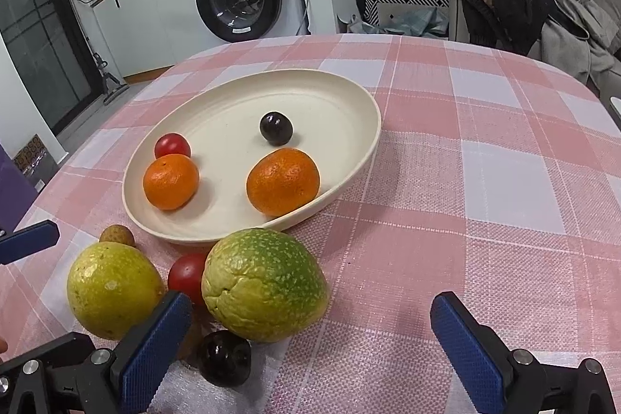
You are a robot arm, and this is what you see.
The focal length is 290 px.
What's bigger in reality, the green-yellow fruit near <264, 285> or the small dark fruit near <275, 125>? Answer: green-yellow fruit
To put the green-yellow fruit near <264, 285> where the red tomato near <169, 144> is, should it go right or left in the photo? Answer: left
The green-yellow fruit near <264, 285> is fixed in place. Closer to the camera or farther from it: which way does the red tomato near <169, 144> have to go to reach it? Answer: closer
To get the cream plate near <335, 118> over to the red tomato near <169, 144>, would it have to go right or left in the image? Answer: left
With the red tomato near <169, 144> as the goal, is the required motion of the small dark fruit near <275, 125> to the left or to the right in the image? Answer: left
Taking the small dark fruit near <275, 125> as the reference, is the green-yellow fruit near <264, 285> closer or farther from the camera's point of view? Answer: closer
